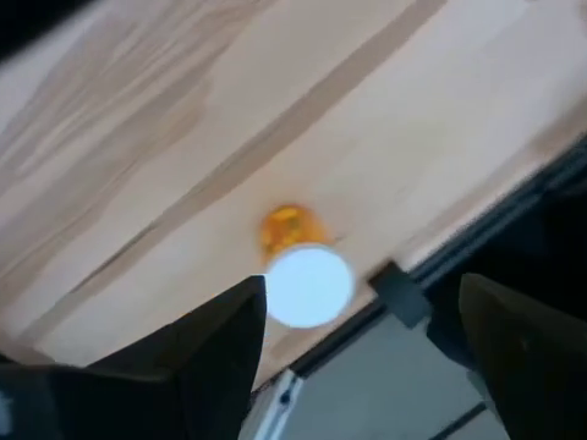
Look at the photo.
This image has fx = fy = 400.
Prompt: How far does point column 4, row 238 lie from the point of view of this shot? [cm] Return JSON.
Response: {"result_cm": 23.0}

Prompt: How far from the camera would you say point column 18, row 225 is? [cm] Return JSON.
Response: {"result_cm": 22.9}

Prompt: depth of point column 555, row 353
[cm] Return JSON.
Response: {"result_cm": 6.4}

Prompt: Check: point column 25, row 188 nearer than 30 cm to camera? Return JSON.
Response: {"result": true}

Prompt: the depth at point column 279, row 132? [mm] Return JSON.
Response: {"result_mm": 231}

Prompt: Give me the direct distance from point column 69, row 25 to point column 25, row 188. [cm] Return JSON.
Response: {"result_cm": 8.7}

